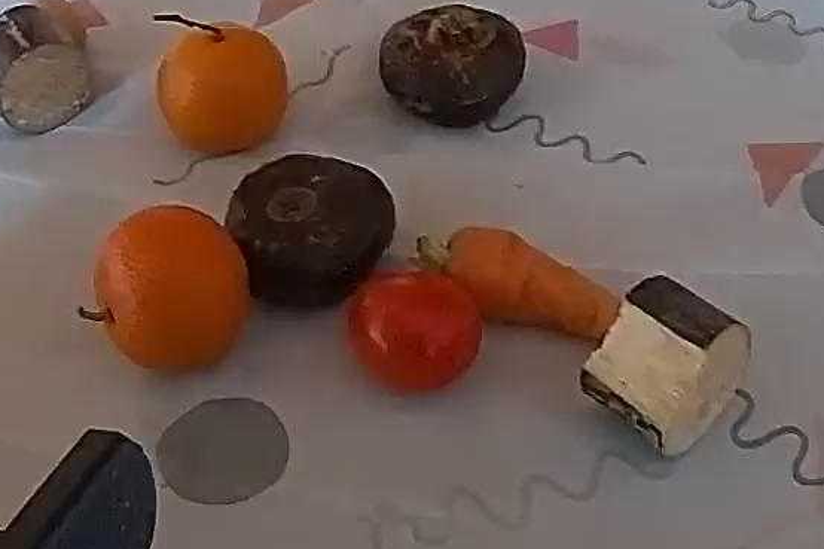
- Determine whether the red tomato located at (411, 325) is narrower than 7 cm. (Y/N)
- Y.
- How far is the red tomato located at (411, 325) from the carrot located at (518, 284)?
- Roughly 3.1 cm.
